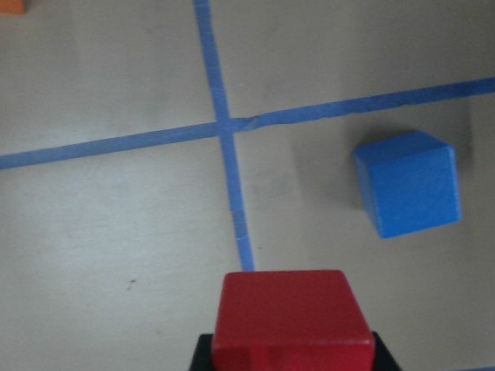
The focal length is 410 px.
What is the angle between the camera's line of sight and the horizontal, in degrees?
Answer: Around 72°.
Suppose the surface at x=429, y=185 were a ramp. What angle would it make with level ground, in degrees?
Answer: Around 4°.
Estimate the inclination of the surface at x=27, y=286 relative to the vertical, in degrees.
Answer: Around 90°.
